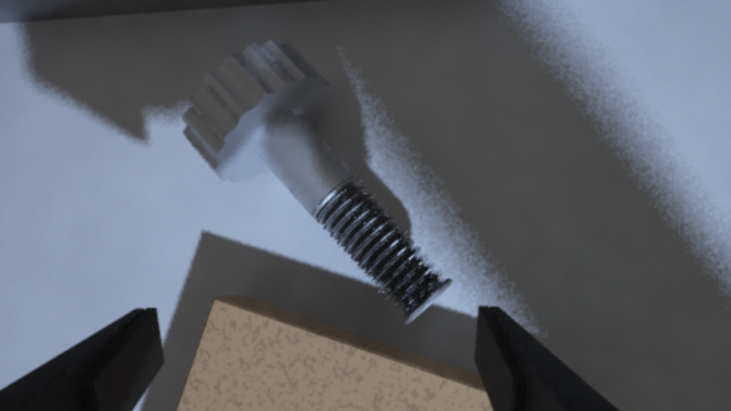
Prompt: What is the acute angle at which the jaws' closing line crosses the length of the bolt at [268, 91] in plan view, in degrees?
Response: around 48°

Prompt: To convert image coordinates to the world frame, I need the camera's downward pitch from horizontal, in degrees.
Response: around 79°

